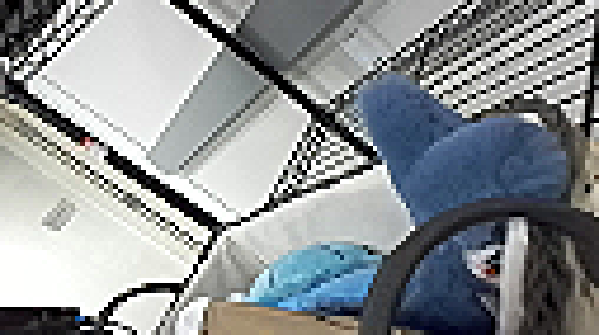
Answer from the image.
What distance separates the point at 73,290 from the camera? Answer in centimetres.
264.3 centimetres

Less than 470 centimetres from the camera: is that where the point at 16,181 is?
yes

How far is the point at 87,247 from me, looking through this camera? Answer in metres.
2.726 metres

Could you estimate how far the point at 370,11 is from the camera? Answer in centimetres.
67.3 centimetres

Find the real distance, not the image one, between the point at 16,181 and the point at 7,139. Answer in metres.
0.274 metres

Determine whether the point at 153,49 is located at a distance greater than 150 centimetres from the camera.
no

